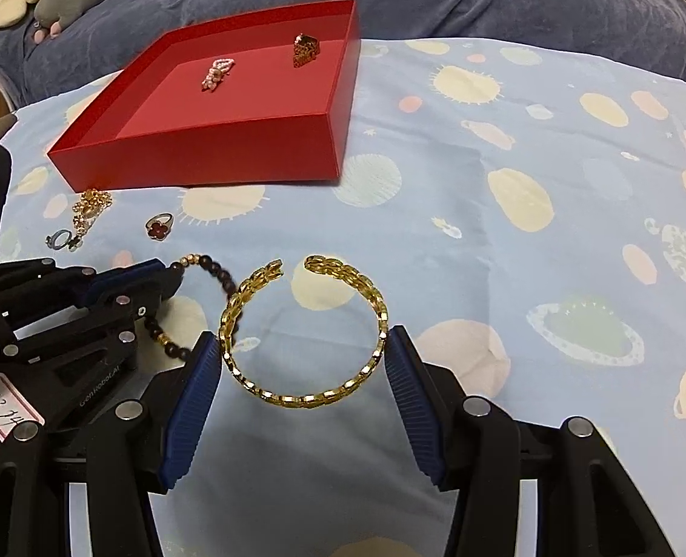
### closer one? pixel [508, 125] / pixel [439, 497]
pixel [439, 497]

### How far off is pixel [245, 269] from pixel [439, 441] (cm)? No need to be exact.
15

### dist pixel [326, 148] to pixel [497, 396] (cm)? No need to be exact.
16

